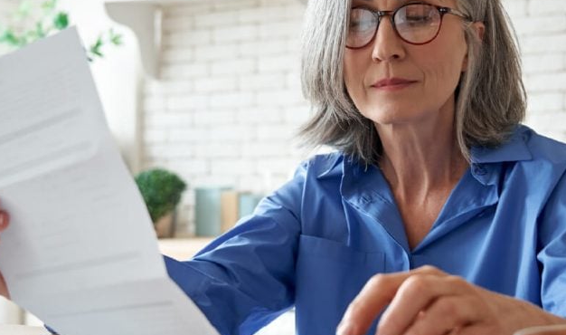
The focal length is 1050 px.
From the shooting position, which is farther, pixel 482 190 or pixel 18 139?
pixel 482 190

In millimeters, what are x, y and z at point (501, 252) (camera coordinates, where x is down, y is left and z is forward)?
(142, -367, 1748)

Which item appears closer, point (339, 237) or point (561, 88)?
point (339, 237)

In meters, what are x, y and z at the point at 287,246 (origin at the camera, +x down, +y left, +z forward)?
(0.14, -0.01, 1.88)

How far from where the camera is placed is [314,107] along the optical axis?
2.06m

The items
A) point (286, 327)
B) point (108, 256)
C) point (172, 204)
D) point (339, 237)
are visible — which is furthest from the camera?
point (172, 204)

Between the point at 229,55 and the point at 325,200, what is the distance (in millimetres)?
2859

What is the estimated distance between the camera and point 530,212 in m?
1.71

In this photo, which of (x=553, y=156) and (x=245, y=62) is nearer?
(x=553, y=156)

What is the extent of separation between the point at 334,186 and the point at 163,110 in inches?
119

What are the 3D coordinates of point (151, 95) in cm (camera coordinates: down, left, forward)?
(-34, 61, 492)

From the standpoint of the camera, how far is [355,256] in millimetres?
1852

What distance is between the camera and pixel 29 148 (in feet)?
3.89

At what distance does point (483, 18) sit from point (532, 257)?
0.50 metres

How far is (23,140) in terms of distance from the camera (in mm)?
1183

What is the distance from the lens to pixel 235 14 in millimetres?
4687

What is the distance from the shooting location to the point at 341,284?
1835 millimetres

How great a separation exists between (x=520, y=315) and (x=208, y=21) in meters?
3.77

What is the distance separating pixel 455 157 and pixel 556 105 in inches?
79.5

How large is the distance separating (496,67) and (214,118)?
2875 mm

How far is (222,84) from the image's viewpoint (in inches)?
186

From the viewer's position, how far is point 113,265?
1.16m

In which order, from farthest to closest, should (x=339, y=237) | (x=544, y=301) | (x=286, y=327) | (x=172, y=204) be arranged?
1. (x=172, y=204)
2. (x=286, y=327)
3. (x=339, y=237)
4. (x=544, y=301)
